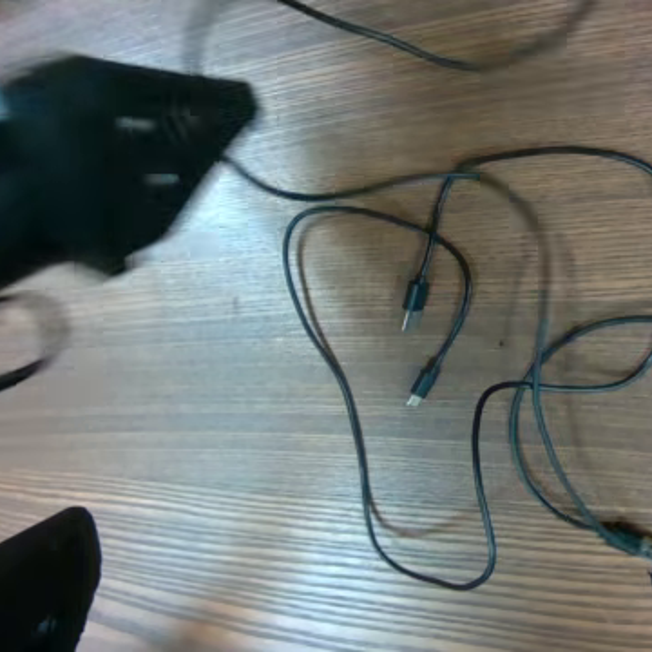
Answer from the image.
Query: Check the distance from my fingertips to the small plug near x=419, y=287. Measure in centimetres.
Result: ~24.6 centimetres.
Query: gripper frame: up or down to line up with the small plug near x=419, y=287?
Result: Down.
